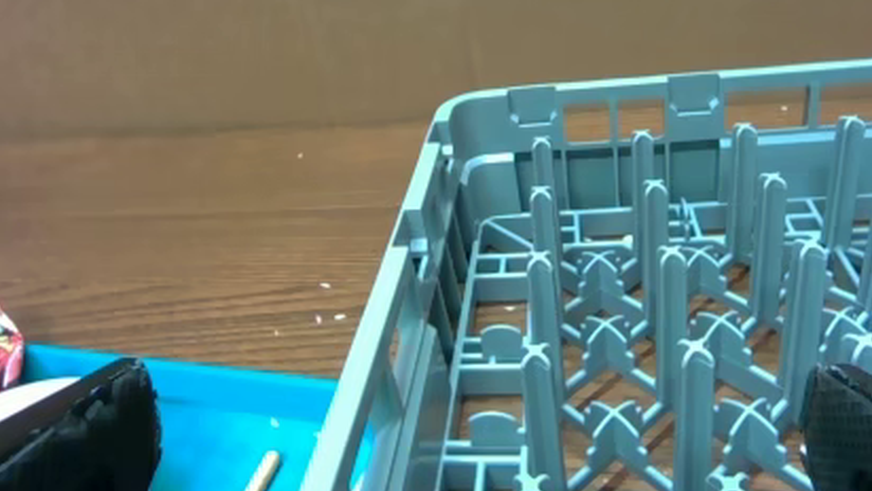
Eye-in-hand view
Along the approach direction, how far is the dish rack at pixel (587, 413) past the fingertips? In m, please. 0.145
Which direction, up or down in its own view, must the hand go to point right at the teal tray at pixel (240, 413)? down
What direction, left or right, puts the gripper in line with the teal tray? left
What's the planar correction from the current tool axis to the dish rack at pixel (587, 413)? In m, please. right: 0.044, then down: 0.151
